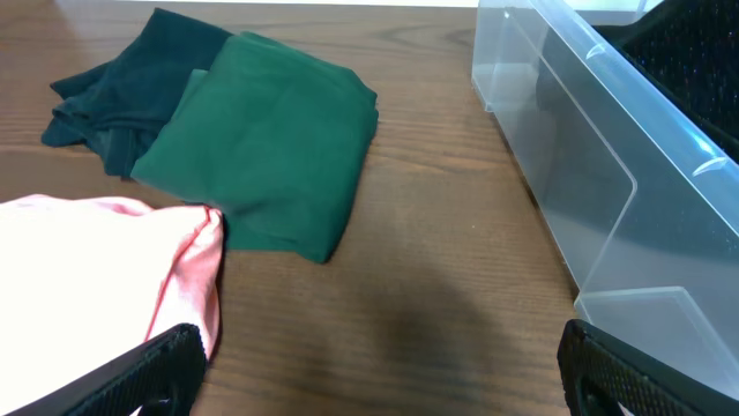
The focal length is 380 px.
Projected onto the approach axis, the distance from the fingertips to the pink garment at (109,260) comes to 0.10 m.
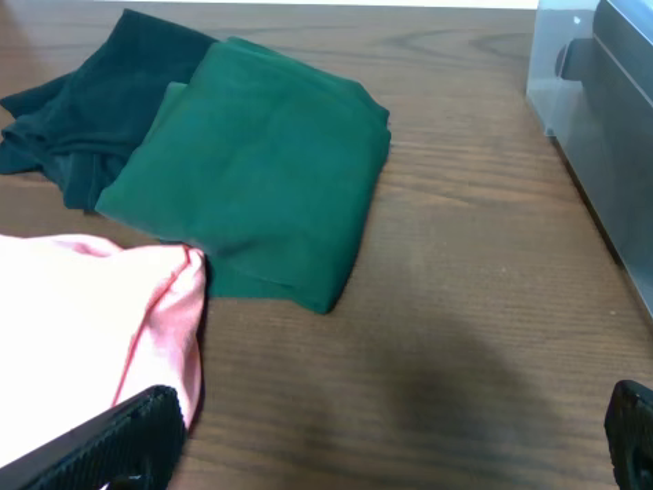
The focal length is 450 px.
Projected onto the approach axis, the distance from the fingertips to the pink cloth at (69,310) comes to 0.10 m.
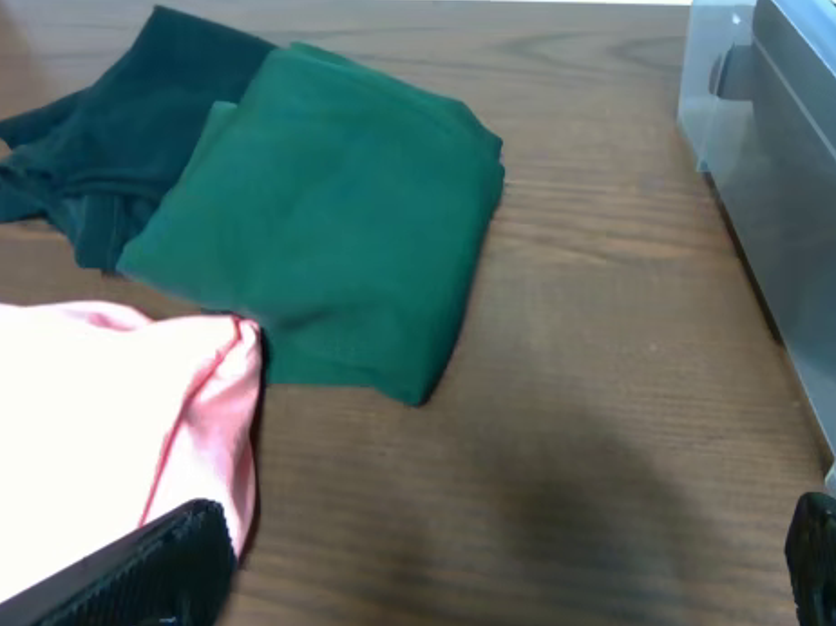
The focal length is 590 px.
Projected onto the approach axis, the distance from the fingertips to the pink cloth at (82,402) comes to 0.10 m.
